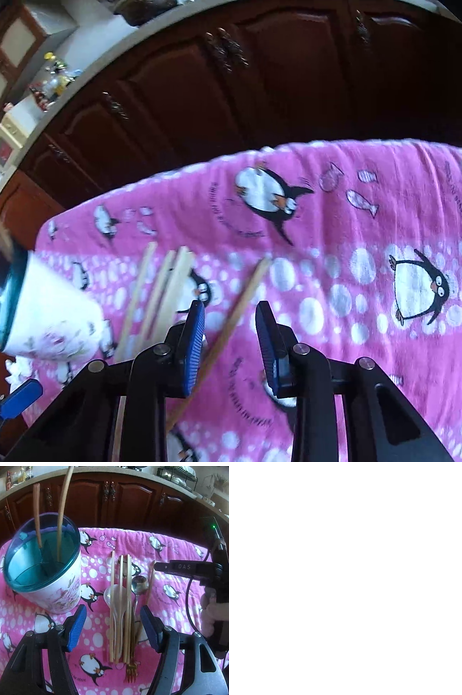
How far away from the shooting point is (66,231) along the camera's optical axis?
10.85 inches

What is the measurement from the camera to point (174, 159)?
2.751 ft

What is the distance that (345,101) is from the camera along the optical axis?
22.44 inches

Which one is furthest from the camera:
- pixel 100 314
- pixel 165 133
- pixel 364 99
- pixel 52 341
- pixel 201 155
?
pixel 201 155

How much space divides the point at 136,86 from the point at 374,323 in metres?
0.813

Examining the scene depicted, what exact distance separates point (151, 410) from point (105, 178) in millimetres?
1076

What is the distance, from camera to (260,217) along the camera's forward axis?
160mm

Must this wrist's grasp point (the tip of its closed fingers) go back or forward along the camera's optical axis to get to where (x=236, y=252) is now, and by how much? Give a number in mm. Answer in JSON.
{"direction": "forward", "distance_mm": 48}

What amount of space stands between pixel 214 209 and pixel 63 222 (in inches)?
11.27

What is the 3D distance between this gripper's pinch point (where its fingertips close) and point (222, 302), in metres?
0.041

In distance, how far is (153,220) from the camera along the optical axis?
201 millimetres

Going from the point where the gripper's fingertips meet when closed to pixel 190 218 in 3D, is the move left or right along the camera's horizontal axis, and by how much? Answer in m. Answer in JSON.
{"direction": "left", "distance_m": 0.031}

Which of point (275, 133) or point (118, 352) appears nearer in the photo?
point (118, 352)

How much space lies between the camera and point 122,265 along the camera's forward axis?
0.226 m

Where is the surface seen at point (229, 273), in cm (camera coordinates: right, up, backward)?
(-0.1, -3.4, -17.3)

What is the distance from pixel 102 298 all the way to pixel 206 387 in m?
0.168

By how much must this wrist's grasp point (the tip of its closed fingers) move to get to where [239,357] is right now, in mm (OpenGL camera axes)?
(9, -41, -13)

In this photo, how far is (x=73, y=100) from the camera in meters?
0.550

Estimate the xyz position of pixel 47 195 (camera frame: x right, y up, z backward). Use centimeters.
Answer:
(-106.1, 23.8, -93.6)

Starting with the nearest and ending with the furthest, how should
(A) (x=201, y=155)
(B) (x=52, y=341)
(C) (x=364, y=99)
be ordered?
(B) (x=52, y=341) → (C) (x=364, y=99) → (A) (x=201, y=155)

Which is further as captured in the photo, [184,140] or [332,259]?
[184,140]

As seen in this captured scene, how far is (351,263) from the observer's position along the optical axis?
0.436ft

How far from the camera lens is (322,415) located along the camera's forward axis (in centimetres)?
4.1

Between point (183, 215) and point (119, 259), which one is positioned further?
point (119, 259)

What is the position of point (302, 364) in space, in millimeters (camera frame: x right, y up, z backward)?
(27, -48, -66)

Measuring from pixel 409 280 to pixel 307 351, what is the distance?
102mm

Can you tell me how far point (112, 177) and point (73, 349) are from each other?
920mm
